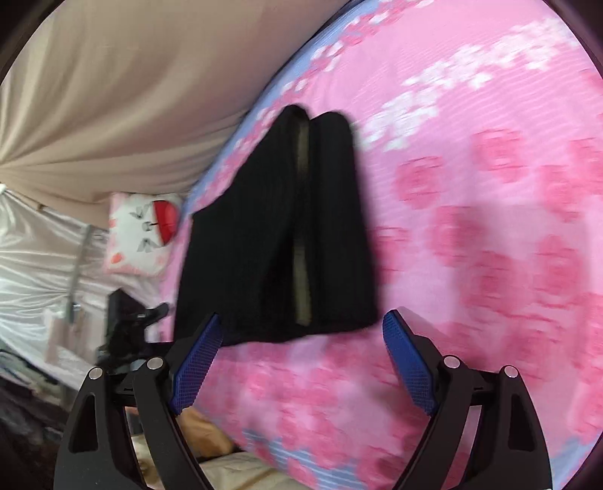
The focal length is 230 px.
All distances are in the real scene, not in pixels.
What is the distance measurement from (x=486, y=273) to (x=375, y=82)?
20.7 centimetres

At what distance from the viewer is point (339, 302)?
127 mm

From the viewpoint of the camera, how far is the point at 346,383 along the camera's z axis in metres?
0.122

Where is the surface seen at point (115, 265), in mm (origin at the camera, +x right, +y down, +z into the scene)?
(-790, 54, 747)

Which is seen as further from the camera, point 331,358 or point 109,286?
point 109,286

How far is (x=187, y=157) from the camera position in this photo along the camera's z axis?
0.619m

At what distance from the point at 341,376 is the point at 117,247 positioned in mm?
997

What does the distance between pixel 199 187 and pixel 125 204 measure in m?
0.367

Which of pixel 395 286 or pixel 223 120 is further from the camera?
pixel 223 120

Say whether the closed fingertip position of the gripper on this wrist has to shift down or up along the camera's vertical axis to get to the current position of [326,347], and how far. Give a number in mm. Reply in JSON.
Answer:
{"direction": "down", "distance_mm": 25}

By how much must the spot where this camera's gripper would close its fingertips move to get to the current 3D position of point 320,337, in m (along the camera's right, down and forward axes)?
(0.011, 0.021, 0.021)

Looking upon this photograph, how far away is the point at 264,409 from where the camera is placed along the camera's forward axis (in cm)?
16.4

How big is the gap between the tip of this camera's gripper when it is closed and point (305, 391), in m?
0.062

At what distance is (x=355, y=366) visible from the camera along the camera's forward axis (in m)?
0.122

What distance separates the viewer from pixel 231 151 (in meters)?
0.543

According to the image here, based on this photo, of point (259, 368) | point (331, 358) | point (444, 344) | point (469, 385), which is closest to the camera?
point (469, 385)

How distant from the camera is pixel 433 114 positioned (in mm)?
122

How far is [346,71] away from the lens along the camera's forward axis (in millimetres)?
231

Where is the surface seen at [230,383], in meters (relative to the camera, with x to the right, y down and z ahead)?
(-0.079, 0.142, 0.217)

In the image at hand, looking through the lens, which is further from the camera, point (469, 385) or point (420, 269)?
point (420, 269)

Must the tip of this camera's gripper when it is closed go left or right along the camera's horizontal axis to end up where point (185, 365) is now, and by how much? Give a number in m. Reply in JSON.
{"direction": "left", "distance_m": 0.044}

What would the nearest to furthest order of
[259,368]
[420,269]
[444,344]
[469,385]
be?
[469,385]
[444,344]
[420,269]
[259,368]

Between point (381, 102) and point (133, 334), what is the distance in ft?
1.216

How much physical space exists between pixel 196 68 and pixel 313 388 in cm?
54.7

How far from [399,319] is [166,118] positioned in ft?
2.022

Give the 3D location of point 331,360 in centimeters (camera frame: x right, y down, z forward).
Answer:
(1.8, 6.8, 13.6)

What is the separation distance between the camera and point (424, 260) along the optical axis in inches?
4.32
